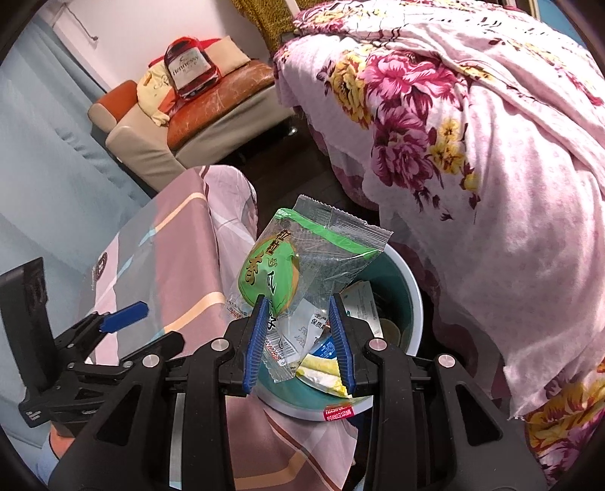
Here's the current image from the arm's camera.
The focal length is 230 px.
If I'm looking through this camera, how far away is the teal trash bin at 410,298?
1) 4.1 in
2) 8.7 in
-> 2
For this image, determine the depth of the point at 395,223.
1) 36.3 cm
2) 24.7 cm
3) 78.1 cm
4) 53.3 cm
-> 1
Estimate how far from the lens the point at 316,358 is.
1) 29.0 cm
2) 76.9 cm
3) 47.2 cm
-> 1
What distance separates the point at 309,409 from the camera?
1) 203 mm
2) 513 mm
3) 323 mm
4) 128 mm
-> 1
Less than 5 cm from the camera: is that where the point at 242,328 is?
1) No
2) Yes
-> 1
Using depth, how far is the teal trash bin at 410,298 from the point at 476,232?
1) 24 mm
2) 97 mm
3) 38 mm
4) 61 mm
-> 2
